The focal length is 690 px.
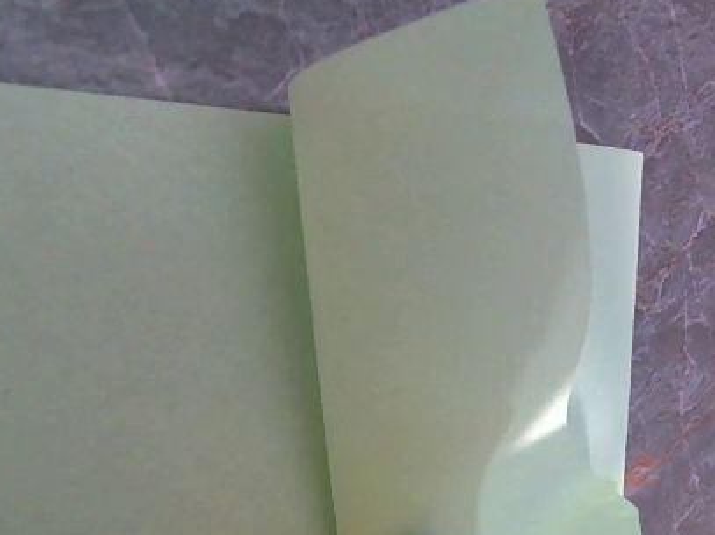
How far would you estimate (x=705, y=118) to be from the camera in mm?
128

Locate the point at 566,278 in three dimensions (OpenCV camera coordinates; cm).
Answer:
(2.8, 0.1, 9.0)

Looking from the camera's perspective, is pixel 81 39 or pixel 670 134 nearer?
pixel 81 39

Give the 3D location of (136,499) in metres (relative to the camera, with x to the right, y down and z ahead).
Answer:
(-0.022, 0.023, 0.069)

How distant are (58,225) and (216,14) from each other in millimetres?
26

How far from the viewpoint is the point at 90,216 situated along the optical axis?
6.6 centimetres

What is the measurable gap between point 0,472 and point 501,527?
2.46 inches

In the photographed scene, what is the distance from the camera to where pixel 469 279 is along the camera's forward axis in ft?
0.270

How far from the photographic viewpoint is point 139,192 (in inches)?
2.71

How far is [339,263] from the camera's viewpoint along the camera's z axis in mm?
77

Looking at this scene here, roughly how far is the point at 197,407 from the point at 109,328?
1.2 cm

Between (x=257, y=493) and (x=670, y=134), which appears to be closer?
(x=257, y=493)

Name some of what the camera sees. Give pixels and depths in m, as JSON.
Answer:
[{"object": "paper", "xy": [118, 360], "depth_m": 0.068}]

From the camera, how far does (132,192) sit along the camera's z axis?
0.068 meters

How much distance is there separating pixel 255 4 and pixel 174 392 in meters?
0.041

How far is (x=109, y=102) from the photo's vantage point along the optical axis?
6.7cm

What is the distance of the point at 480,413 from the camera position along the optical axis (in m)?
0.086

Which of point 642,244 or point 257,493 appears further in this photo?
point 642,244
